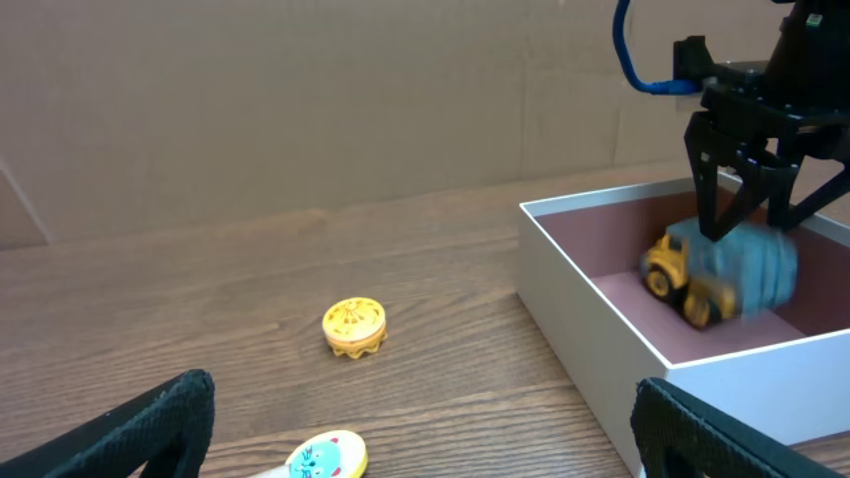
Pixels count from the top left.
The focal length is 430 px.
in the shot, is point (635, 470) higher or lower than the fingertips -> lower
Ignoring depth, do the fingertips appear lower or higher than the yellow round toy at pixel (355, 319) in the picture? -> lower
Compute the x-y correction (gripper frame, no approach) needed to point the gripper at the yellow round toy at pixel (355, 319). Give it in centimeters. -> 5.7 to the left, 13.8 down
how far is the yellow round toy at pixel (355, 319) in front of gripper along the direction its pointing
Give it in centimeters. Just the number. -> 21.4
